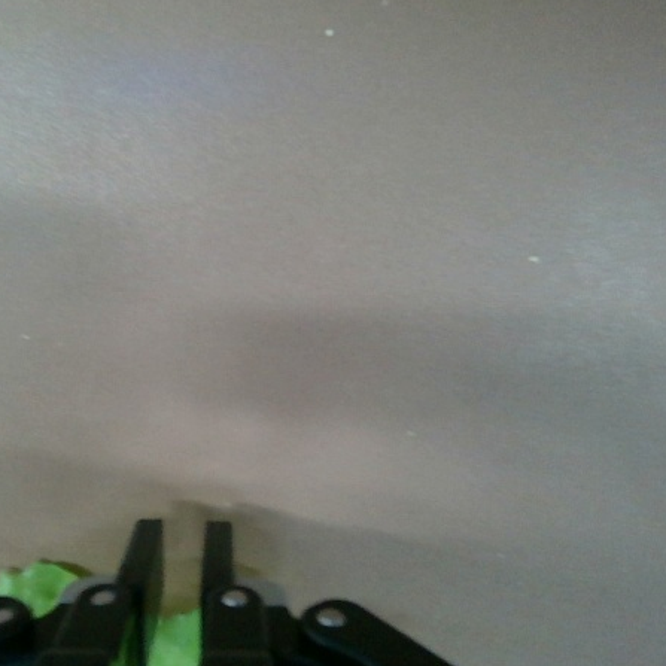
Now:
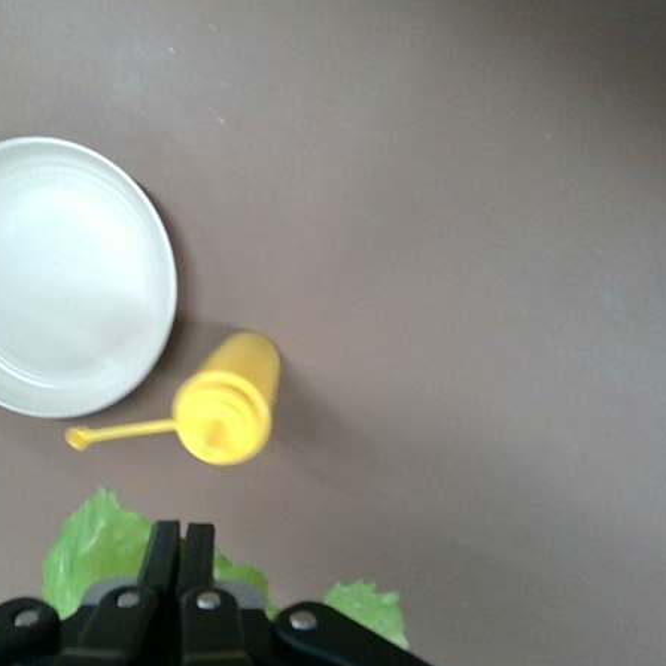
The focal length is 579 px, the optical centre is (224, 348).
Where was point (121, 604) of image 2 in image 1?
on the gripper
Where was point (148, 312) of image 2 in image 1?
out of view
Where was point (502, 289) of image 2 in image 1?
[350, 405]
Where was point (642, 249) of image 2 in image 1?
[631, 229]
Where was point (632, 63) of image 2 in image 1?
out of view
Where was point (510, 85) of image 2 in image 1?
out of view
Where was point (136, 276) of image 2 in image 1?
out of view
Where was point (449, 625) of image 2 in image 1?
out of view
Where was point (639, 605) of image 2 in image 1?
out of view
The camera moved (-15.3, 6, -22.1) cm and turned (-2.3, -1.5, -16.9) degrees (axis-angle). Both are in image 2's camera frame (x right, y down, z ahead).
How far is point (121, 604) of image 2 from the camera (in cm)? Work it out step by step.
In image 1: it moves with the camera, so can't triangulate
Estimated depth ≈ 11.6 cm
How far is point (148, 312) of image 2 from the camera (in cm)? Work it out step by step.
In image 1: out of view, so can't triangulate
Estimated depth ≈ 41.7 cm
